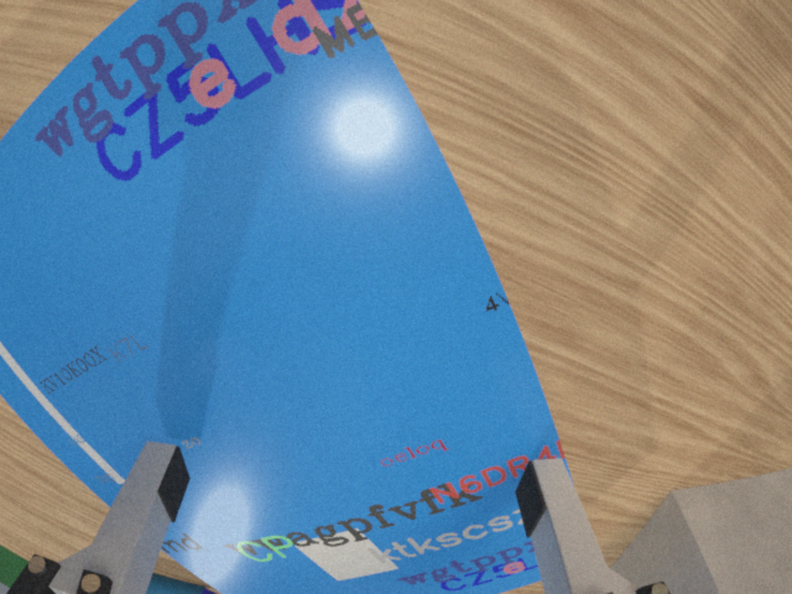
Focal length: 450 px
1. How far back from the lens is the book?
9.6 cm
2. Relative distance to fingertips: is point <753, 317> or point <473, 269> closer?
point <473, 269>
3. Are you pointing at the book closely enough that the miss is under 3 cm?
no
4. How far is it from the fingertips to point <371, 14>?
11.4 cm
